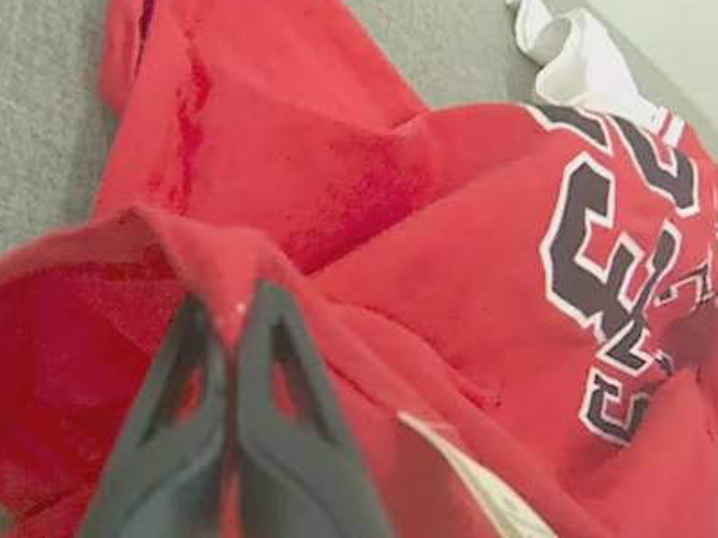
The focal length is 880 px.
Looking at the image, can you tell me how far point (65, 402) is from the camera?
0.140 m

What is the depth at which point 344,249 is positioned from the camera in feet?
0.689

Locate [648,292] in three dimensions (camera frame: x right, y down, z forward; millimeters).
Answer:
(90, 8, 290)

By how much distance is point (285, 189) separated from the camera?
19.4 cm

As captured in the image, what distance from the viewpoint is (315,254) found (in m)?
0.203

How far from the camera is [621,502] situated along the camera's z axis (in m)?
0.267

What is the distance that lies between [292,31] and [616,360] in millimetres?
162

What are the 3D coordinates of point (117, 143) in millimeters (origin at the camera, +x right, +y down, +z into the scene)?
(-46, -24, 162)

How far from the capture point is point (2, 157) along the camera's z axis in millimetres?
156

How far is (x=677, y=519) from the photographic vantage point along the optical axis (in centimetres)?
28.3

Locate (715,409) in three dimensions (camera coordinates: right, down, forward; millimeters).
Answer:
(125, 50, 327)

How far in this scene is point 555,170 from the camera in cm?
23.6

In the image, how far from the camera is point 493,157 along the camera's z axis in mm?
233
